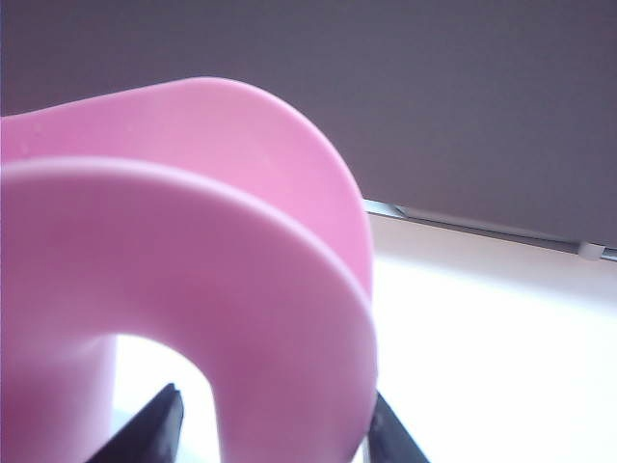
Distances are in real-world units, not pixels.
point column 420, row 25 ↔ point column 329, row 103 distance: 4.7 inches.
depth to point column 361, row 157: 20.0 inches.
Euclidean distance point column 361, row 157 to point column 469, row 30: 6.6 inches.
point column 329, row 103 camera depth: 19.1 inches.
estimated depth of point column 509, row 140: 18.2 inches.
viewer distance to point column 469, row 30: 16.5 inches.
